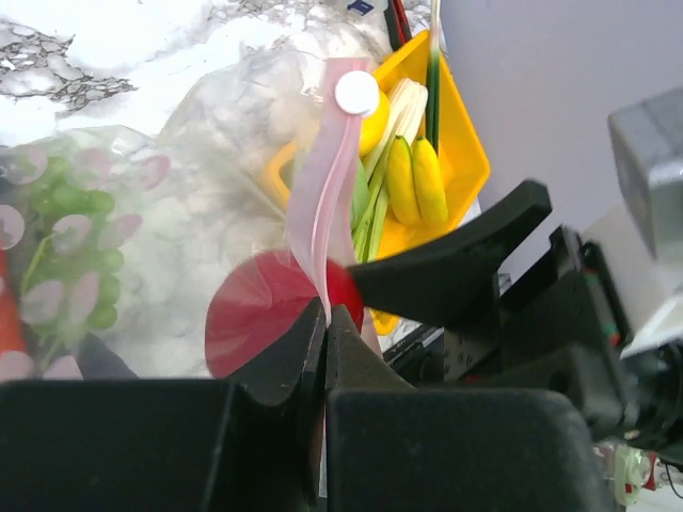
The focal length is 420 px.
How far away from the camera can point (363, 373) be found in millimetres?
83

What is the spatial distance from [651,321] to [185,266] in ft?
1.207

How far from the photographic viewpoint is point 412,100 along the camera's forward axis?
0.579 meters

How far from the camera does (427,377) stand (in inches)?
24.39

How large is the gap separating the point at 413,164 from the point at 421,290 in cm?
34.9

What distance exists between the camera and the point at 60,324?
326mm

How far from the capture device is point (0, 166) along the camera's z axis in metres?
0.309

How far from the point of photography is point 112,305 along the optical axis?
1.159ft

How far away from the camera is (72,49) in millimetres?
344

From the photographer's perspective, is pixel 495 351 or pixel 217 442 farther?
pixel 495 351

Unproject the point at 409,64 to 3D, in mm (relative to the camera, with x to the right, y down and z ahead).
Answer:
(90, -273, 576)

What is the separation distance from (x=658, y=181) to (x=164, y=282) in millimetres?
377

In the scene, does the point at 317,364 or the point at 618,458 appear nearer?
the point at 317,364

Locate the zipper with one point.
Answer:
(333, 181)

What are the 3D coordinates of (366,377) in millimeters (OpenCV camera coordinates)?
(4, 23, 81)

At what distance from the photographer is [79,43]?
348mm

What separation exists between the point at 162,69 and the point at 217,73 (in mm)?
56

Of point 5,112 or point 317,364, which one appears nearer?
point 317,364
